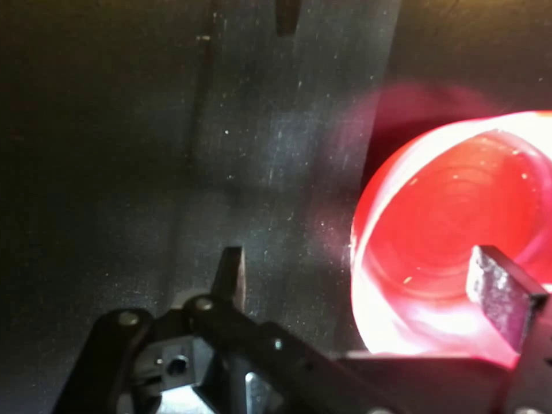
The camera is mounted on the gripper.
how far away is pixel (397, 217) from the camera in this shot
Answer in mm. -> 197
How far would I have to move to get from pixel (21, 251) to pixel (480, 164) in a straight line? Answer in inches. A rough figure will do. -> 8
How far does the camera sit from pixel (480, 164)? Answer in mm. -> 191
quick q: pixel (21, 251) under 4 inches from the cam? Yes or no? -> no
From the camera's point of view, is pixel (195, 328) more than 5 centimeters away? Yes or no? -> yes
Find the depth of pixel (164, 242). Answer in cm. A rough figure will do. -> 20
